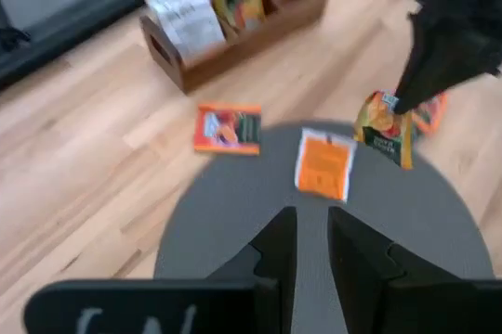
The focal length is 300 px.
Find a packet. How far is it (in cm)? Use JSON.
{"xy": [327, 149], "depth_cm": 36.8}
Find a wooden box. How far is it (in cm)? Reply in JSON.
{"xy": [293, 14], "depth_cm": 39.7}
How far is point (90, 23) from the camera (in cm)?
37.2
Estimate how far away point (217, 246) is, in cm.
30.9
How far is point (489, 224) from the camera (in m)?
0.37
